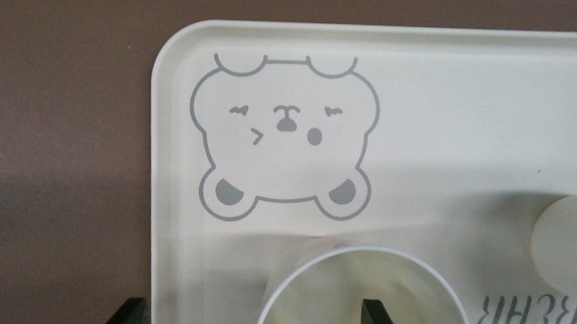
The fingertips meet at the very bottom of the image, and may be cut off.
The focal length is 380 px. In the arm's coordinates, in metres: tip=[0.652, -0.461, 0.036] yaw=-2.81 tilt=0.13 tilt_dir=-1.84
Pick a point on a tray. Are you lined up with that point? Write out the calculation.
Tray: pixel (448, 107)
Where the gripper would land: (254, 320)
Error right in the image ≈ 0.112 m
Error up in the image ≈ 0.101 m
Image right, in the arm's axes = (cos(yaw), sin(yaw)) = (cos(-2.81), sin(-2.81)) = (-0.946, -0.326)
Image up, in the arm's axes = (-sin(yaw), cos(yaw)) = (0.326, -0.946)
Move = error right * image right + error up * image up = 0.112 * (-0.946, -0.326) + 0.101 * (0.326, -0.946) = (-0.073, -0.132) m
Goal = tip + move = (0.652, -0.461) + (-0.073, -0.132) = (0.579, -0.593) m
Distance to move = sqrt((-0.073)^2 + (-0.132)^2) = 0.151 m
Lined up (within 0.02 m)? 0.151 >= 0.02, so no
